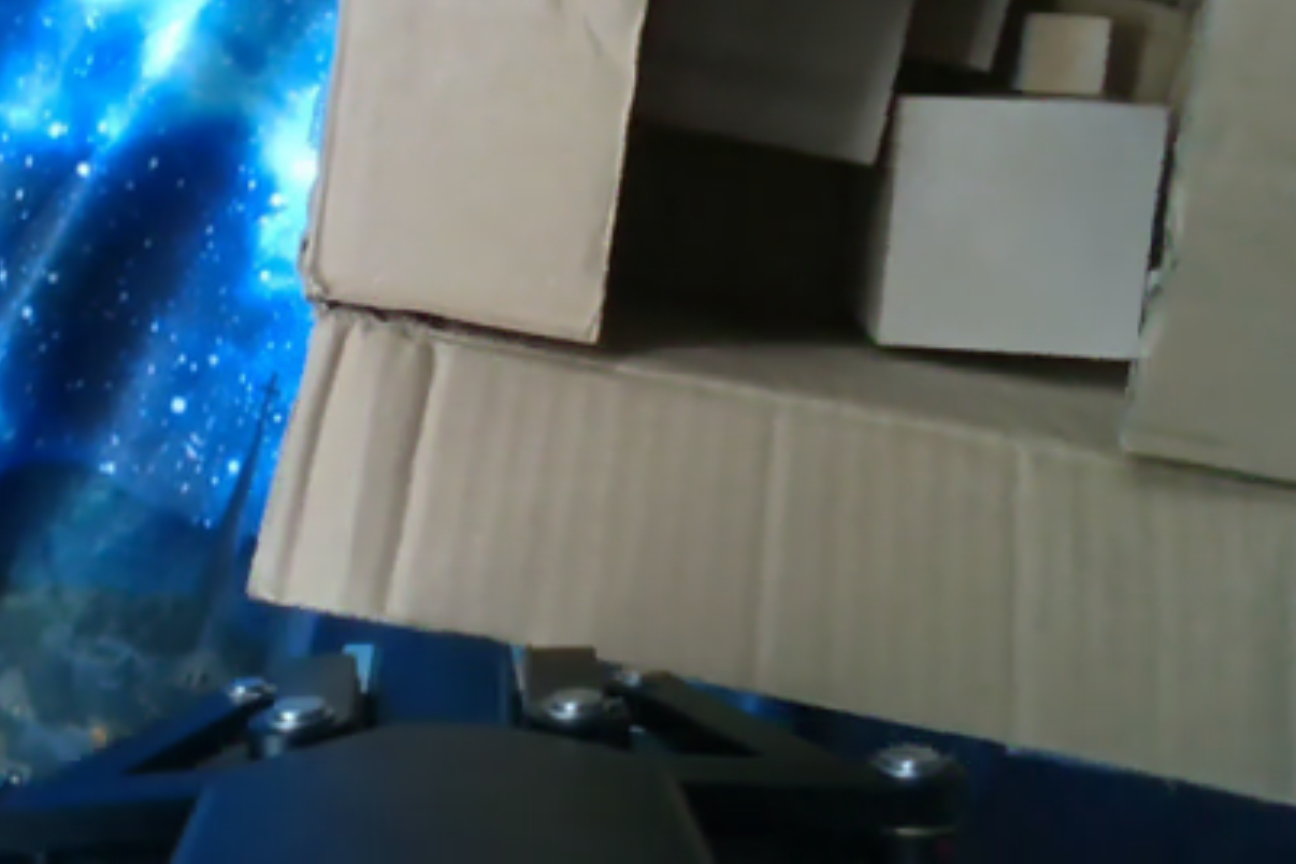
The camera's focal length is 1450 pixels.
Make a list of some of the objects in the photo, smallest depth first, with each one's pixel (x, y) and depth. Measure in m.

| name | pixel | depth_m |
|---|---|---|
| white box | [1004, 227] | 0.337 |
| small wooden block | [1059, 53] | 0.374 |

